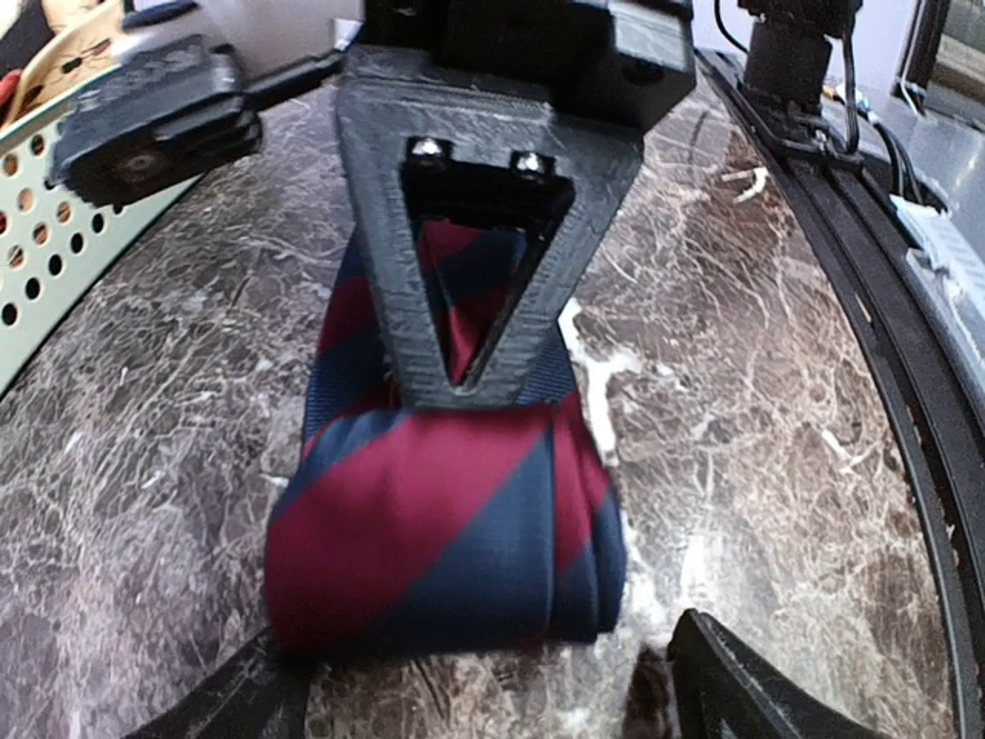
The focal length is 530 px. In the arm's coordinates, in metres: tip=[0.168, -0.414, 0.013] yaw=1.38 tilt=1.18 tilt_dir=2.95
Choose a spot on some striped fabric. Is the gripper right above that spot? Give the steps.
Striped fabric: at (433, 531)
Where the gripper would land: (492, 651)
Offset right in the picture ≈ -0.009 m
Offset up in the picture ≈ 0.011 m
Picture right, in the arm's axes = (cos(yaw), sin(yaw)) = (cos(1.38), sin(1.38)) = (0.190, 0.982)
Picture up, in the arm's axes = (-sin(yaw), cos(yaw)) = (-0.982, 0.190)
Move = offset right × picture right + offset up × picture up = -0.009 × (0.190, 0.982) + 0.011 × (-0.982, 0.190) = (-0.013, -0.007) m
Target = tip + move = (0.168, -0.414) + (-0.013, -0.007) = (0.155, -0.421) m
Distance to move = √((-0.013)² + (-0.007)²) = 0.015 m
Lined up (within 0.02 m)? 0.015 < 0.02, so yes
